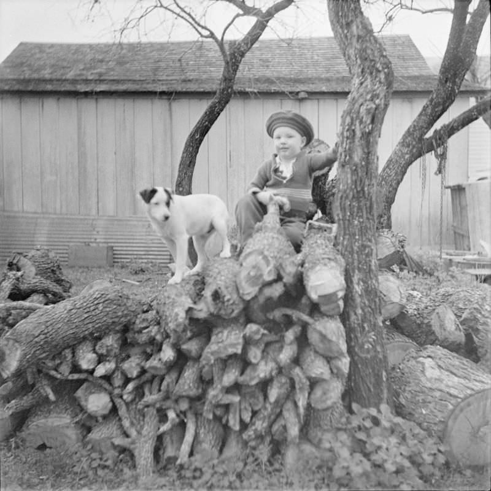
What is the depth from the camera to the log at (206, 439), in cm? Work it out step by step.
Edges: (211, 419), (205, 459)
Physical span across the line of sight: about 24.2 cm
Span in the image = sqrt((211 - 205)^2 + (459 - 419)^2) = 40 px
Focal length: about 450 px
Depth = focal length * physical span / span in the image = 450 * 24.2 / 40 = 272.2 cm
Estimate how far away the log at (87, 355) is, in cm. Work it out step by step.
Edges: (86, 339), (86, 371)
Physical span across the line of sight: about 19.8 cm
Span in the image = 371 - 339 = 32 px
Depth = focal length * physical span / span in the image = 450 * 19.8 / 32 = 278.4 cm
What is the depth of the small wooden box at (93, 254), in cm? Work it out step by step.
Edges: (68, 255), (113, 255)
Physical span across the line of sight: about 40.1 cm
Span in the image = 113 - 68 = 45 px
Depth = focal length * physical span / span in the image = 450 * 40.1 / 45 = 401.0 cm
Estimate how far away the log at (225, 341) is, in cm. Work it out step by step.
Edges: (243, 317), (202, 366)
Physical span across the line of sight: about 36.5 cm
Span in the image = sqrt((243 - 202)^2 + (366 - 317)^2) = 64 px
Depth = focal length * physical span / span in the image = 450 * 36.5 / 64 = 256.6 cm
